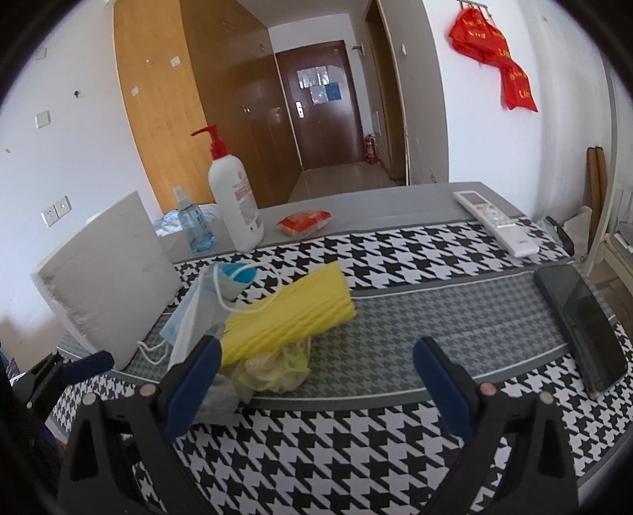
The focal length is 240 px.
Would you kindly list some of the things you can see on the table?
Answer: Pump bottle, spray bottle, yellow cloth-like item, white remote, phone, red packet
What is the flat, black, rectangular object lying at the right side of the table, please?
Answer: It looks like a smartphone.
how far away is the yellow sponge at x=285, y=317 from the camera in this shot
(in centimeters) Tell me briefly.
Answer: Its depth is about 16.1 centimetres.
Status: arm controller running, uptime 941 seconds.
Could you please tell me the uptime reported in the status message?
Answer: 941 seconds
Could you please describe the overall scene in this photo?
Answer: The photo shows a table covered with a black and white houndstooth cloth, with various household items on top and dark gripper parts in the foreground. Behind the table is a room with white walls and tall wooden cabinets. A hallway leads to a closed dark brown door.
